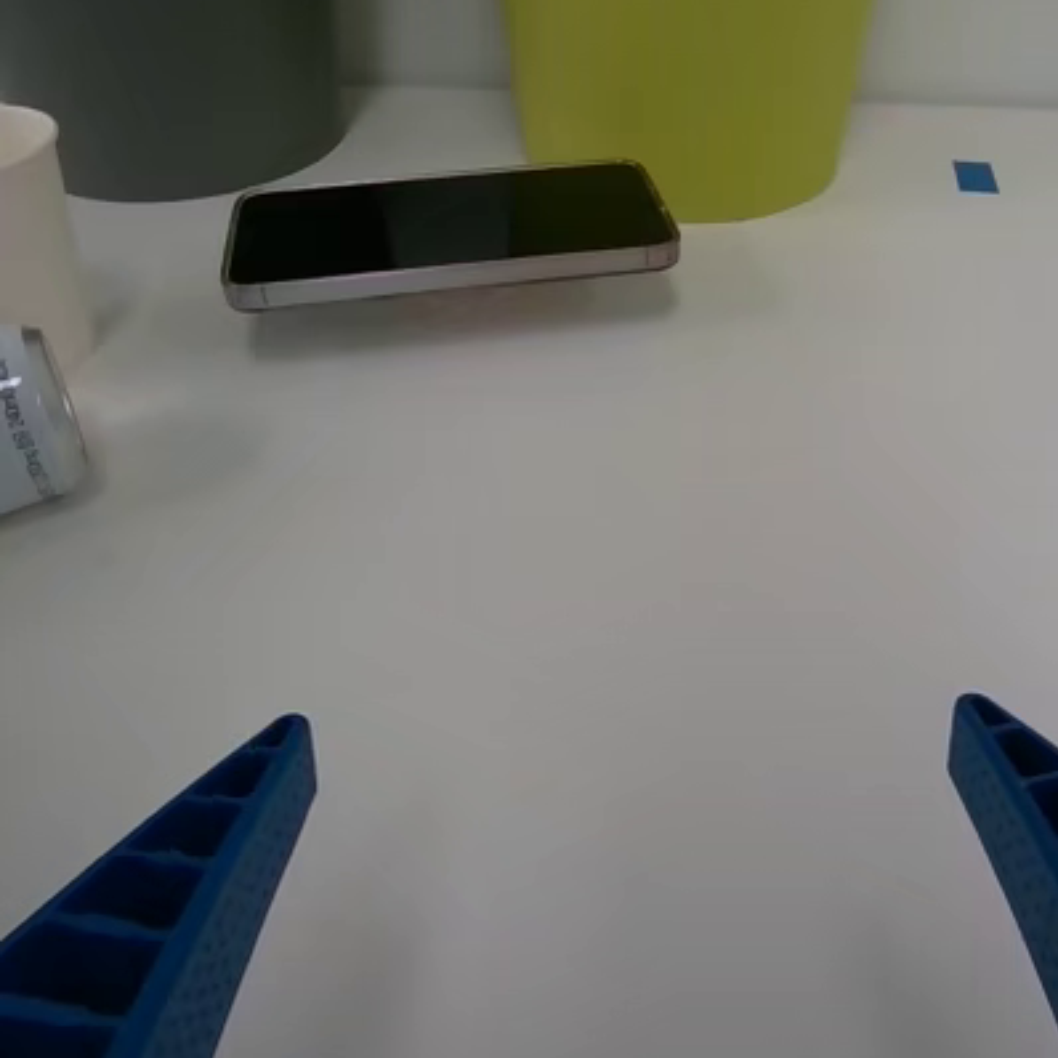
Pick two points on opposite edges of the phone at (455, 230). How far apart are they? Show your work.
Physical span: about 16.0 cm
Edge pixels: (226, 254), (665, 210)
Span in the image = sqrt((665 - 226)^2 + (254 - 210)^2) = 441 px
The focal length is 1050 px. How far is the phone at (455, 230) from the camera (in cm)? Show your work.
Depth = focal length * physical span / span in the image = 1050 * 16.0 / 441 = 38.1 cm
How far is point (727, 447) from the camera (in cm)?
34.2
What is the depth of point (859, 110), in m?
0.59
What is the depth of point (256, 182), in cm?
51.2
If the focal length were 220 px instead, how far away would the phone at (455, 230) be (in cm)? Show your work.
Depth = focal length * physical span / span in the image = 220 * 16.0 / 441 = 8.0 cm
